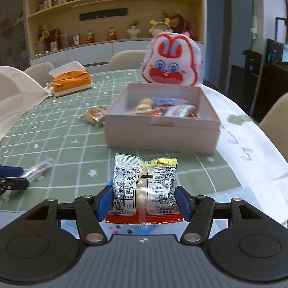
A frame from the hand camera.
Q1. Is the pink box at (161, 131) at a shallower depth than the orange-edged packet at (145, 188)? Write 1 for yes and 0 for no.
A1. 0

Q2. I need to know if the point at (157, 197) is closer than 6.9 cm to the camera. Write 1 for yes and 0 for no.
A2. 0

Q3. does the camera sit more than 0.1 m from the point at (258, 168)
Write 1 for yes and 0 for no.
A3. 1

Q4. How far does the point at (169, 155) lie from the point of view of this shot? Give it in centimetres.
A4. I'd estimate 28.1 cm.

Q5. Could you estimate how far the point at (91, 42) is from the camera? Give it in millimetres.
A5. Estimated at 1358 mm.

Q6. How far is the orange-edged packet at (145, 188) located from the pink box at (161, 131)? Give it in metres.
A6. Estimated: 0.158 m.

